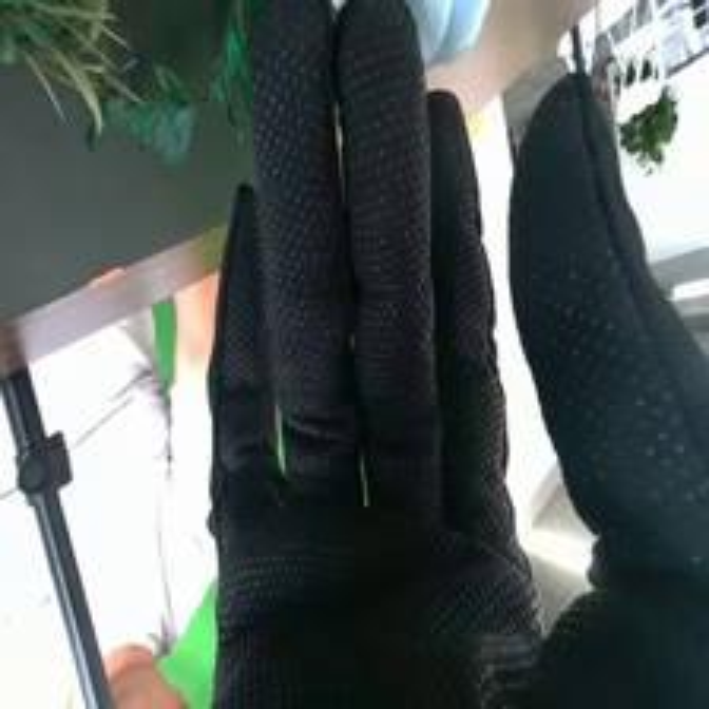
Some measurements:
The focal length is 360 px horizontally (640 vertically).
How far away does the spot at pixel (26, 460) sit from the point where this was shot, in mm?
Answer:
Roughly 323 millimeters
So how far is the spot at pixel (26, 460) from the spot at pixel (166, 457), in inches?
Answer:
Roughly 13.2 inches
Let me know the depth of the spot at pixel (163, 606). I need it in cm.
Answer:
Roughly 63.2 centimeters
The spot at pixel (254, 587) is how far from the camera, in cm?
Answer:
Roughly 7.7 centimeters
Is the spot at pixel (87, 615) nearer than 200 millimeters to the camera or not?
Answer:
No
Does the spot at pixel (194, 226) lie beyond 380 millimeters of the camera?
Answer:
No
